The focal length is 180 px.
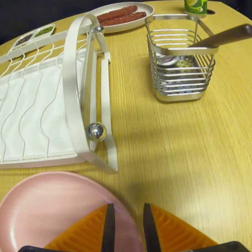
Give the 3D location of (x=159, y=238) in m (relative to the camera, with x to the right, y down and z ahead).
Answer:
(0.020, 0.076, 0.088)

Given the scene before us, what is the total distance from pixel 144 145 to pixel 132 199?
0.071 metres

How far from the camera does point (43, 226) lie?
163mm

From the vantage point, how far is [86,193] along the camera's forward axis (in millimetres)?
172

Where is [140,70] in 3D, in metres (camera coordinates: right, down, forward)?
(0.023, -0.100, 0.272)

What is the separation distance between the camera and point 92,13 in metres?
0.412

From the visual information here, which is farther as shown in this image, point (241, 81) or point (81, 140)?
point (241, 81)

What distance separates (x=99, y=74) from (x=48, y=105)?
9.5 cm

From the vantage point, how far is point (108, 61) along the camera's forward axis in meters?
0.286

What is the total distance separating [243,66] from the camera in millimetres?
251

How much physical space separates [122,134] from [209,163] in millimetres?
109

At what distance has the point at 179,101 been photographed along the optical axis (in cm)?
22.7

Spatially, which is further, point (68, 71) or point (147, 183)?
point (147, 183)

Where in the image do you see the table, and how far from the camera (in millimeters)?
(240, 149), 177 millimeters

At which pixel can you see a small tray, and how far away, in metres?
(34,35), 0.430 metres

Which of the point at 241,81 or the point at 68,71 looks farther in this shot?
the point at 241,81

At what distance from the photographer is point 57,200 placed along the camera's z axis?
176 millimetres

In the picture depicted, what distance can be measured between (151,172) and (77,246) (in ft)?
0.408

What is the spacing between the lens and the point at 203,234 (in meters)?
0.086
